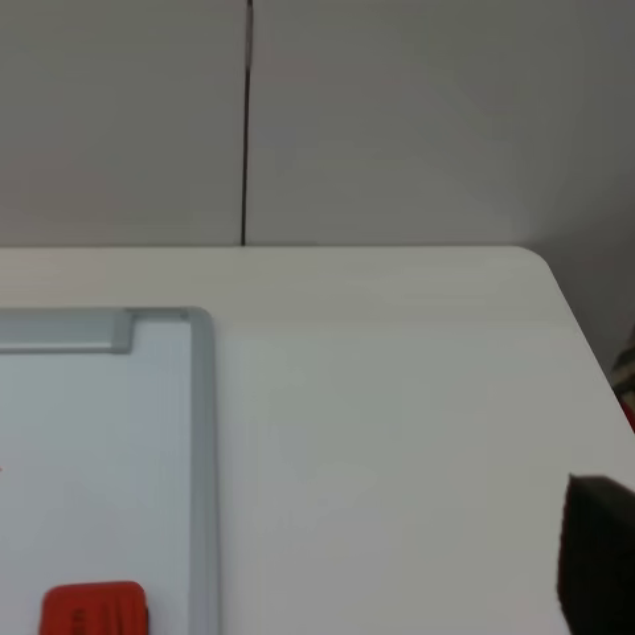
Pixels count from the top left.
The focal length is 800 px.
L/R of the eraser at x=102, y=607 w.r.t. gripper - Left
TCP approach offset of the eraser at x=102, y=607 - 24 centimeters
